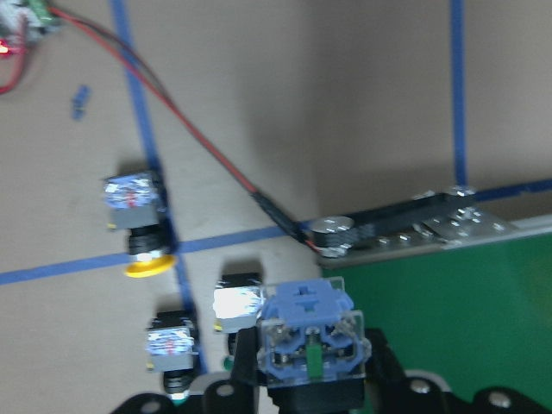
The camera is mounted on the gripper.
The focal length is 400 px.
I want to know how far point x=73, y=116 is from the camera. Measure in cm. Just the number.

29.9

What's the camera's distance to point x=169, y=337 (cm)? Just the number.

32.1

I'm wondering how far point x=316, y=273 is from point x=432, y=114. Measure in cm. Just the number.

15.9

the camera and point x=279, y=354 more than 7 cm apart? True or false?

True

